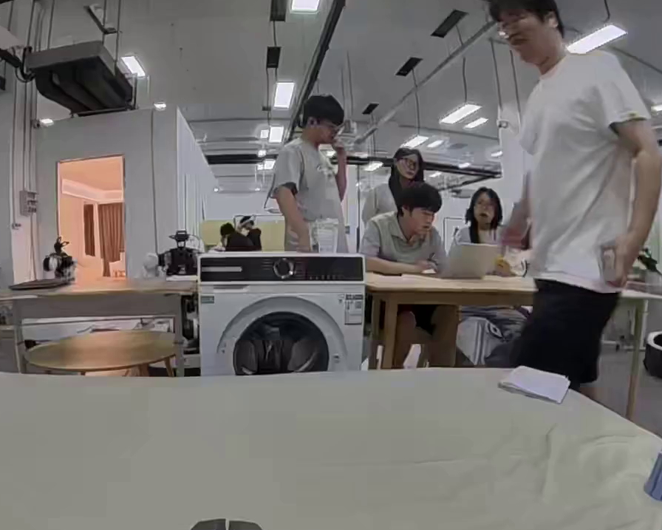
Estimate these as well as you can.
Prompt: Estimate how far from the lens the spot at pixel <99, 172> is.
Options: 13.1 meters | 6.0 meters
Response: 6.0 meters

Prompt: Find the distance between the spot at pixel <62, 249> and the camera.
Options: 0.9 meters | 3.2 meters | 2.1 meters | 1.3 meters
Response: 3.2 meters

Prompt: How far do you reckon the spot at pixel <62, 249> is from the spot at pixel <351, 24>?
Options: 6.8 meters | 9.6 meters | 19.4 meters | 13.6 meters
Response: 6.8 meters

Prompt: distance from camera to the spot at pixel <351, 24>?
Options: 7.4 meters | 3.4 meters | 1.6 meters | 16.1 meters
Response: 7.4 meters

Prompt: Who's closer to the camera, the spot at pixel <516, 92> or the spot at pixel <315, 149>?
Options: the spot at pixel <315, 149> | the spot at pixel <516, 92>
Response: the spot at pixel <315, 149>

